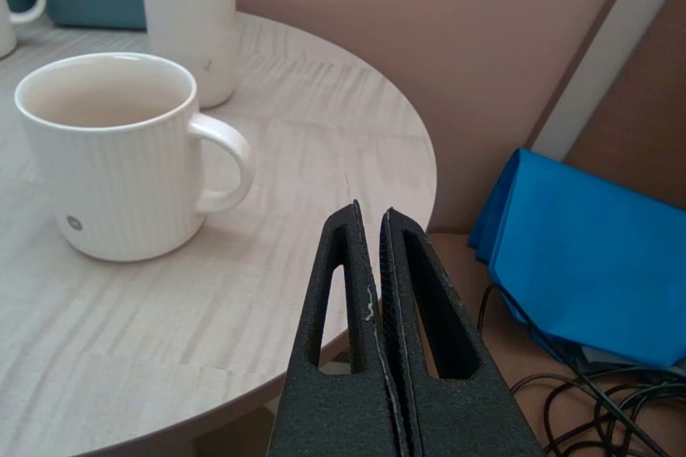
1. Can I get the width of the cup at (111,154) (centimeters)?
around 9.3 centimeters
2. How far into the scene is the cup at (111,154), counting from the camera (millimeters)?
around 240 millimeters
